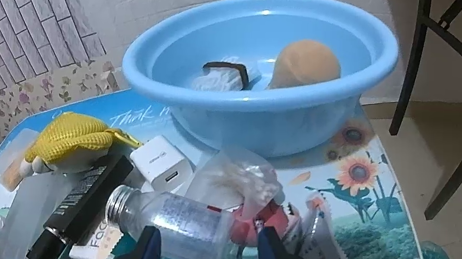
Width of the white charger please. Answer: 1.4 inches.
Which is further into the scene, the white charger or the blue plastic basin? Answer: The white charger.
How much distance separates the camera from the tan plush toy? Answer: 5.6 inches.
